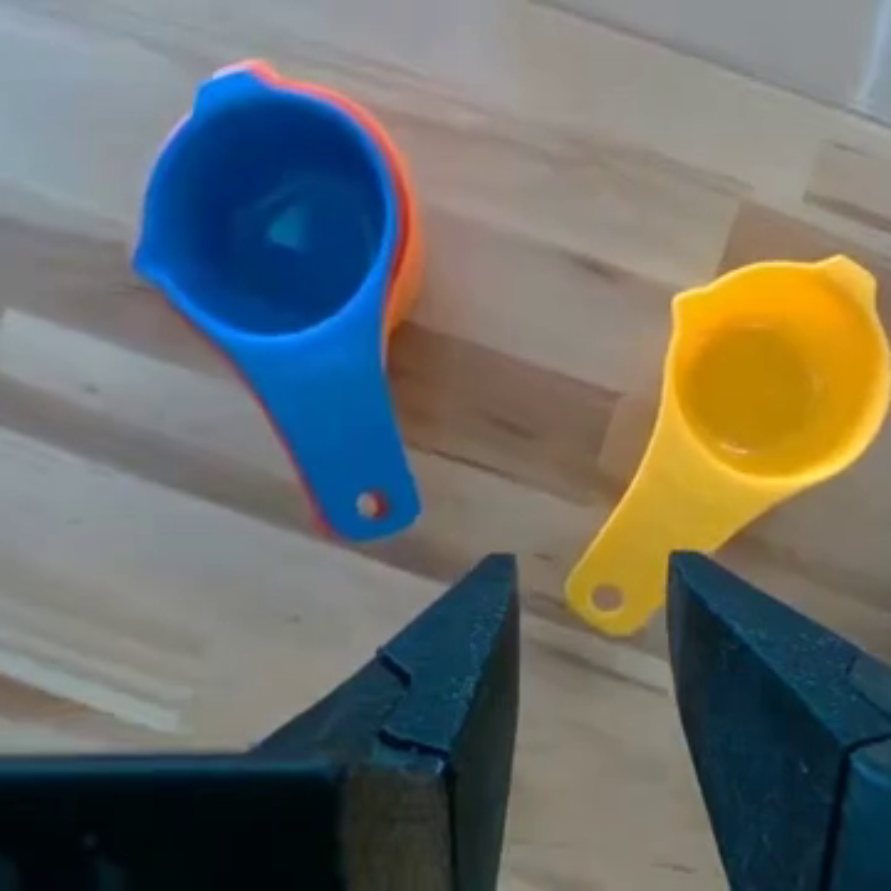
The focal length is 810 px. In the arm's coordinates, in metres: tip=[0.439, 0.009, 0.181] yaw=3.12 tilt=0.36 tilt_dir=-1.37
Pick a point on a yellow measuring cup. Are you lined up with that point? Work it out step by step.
Yellow measuring cup: at (775, 362)
Spot straight below the gripper: (596, 497)
Offset right in the image ≈ 0.065 m
Offset up in the image ≈ 0.050 m
Image right, in the arm's axes = (cos(yaw), sin(yaw)) = (cos(3.12), sin(3.12)) = (-1.000, 0.022)
Image up, in the arm's axes = (-sin(yaw), cos(yaw)) = (-0.022, -1.000)
Move = offset right × image right + offset up × image up = 0.065 × (-1.000, 0.022) + 0.050 × (-0.022, -1.000) = (-0.066, -0.049) m
Goal = tip + move = (0.439, 0.009) + (-0.066, -0.049) = (0.373, -0.040) m
Distance to move = √((-0.066)² + (-0.049)²) = 0.082 m
Lined up (within 0.02 m)? 0.082 ≥ 0.02, so no
